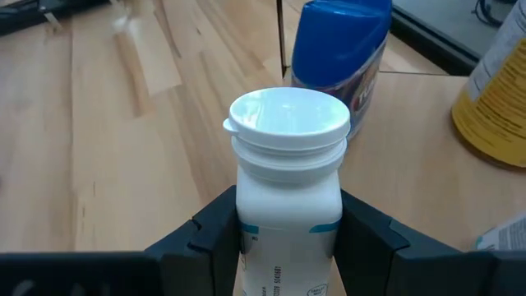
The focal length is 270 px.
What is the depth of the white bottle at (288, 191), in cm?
8.7
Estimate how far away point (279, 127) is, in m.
0.075
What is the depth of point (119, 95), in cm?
32.5
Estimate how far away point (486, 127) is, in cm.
15.1
